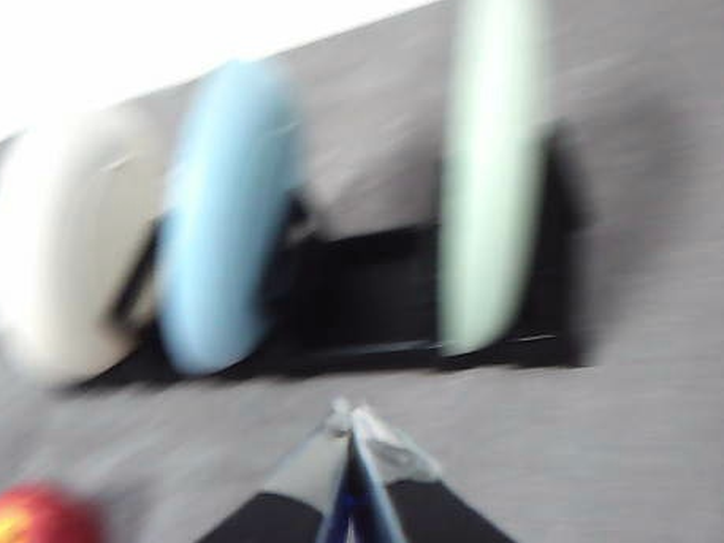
**Tell me the distance from the viewpoint to point column 219, row 108. Report lengths in centimetres.**
35.7 cm

**Point column 276, row 322 and point column 60, row 402: which is further from the camera?**
point column 60, row 402

**What's the camera's distance to point column 268, row 323 (centimetres)?**
44.0 cm

**What's the depth of point column 680, row 268 in this frame (centimetres)?**
40.1 cm

**Say the depth of point column 555, row 216. Report lengths in centimetres.**
36.2 cm

